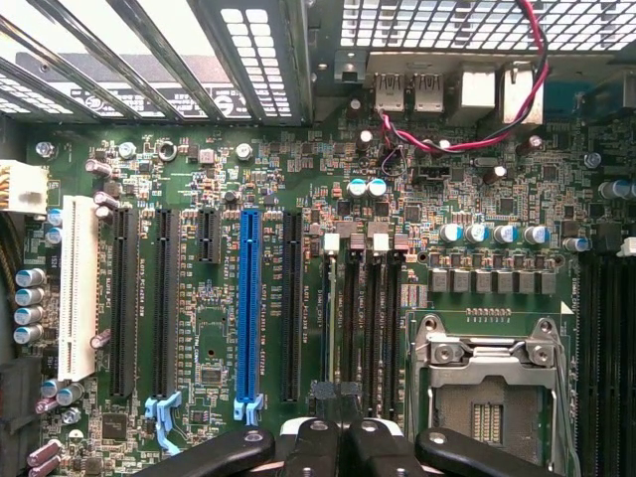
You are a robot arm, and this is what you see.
I want to know how far the point at (242, 123) is from the camera.
a: 0.192 m b: 0.064 m c: 0.111 m
a: 0.192 m

Which is nearest the camera out of the point at (43, 15) and the point at (239, 347)?
a: the point at (239, 347) b: the point at (43, 15)
b: the point at (43, 15)

Give me the range from the camera to the point at (62, 400).
a: 0.304 m b: 0.185 m
b: 0.185 m

Depth estimate for the point at (64, 425), please.
a: 0.192 m b: 0.113 m c: 0.039 m d: 0.066 m
a: 0.192 m

Tell me the distance between the camera and the point at (411, 270).
a: 0.347 m b: 0.191 m
b: 0.191 m

How far off is the point at (147, 29) from whoever took this picture?
a: 0.110 m b: 0.432 m c: 0.218 m d: 0.055 m
a: 0.110 m

